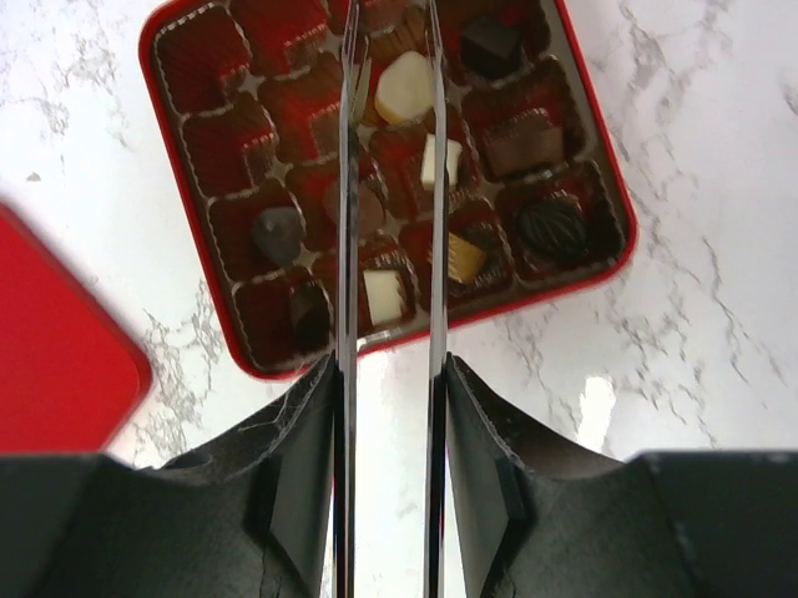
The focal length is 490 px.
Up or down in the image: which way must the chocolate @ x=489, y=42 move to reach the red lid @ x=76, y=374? down
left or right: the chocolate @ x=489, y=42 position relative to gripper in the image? right
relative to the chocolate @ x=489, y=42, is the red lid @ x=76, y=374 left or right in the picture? left
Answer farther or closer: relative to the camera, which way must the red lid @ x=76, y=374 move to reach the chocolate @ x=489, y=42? closer
